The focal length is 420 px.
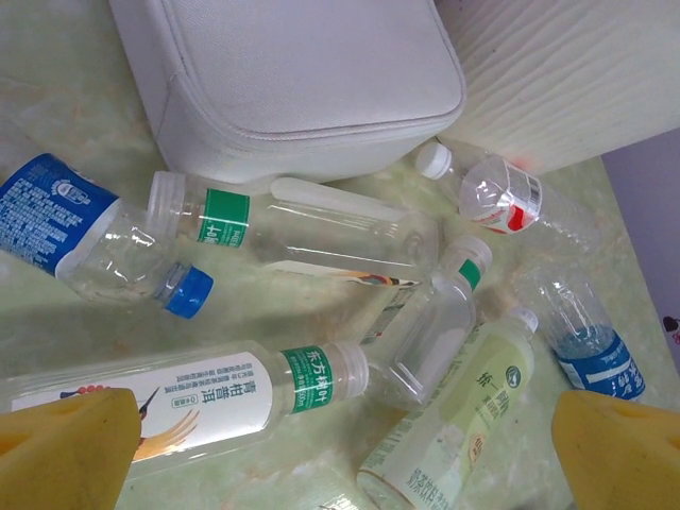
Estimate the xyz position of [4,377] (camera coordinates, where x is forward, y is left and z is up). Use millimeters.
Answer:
(227, 184, -68)

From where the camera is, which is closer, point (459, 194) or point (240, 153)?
point (240, 153)

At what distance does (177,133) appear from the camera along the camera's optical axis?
0.250 metres

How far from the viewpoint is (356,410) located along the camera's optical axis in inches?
12.89

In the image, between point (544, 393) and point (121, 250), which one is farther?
point (544, 393)

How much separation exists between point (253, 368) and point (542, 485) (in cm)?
34.4

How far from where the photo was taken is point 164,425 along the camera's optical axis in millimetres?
205

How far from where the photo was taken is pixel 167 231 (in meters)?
0.250

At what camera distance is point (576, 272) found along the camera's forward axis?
0.413m

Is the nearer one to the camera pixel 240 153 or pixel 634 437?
pixel 634 437

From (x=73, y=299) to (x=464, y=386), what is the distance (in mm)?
278

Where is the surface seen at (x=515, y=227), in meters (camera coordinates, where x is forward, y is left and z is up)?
(0.412, -0.174, 0.026)

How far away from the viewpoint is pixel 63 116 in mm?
270

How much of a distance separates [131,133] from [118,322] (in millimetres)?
130

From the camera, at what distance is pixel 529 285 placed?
0.445 metres

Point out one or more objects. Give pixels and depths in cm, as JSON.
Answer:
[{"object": "white-and-green-labelled bottle", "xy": [192, 404], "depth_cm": 21.4}, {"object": "small green-capped bottle", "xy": [436, 330], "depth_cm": 32.0}]

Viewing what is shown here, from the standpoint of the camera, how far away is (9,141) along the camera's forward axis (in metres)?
0.210

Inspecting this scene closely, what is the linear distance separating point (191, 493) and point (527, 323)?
1.000ft
